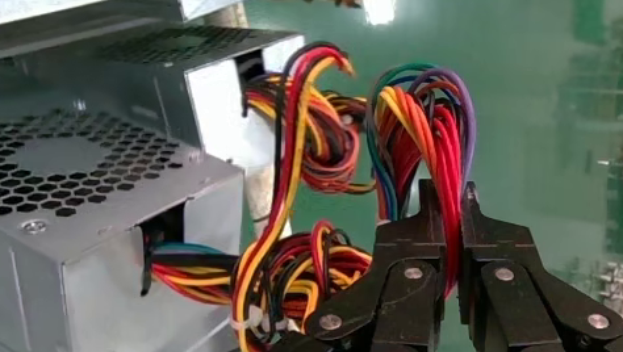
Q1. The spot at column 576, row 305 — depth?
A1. 10 cm.

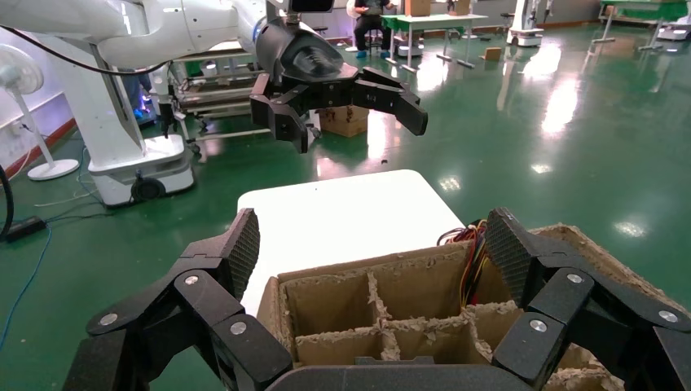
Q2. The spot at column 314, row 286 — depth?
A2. 43 cm.

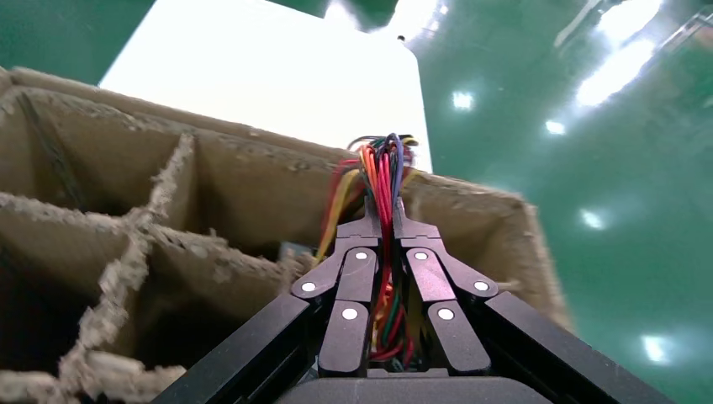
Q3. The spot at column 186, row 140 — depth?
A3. 25 cm.

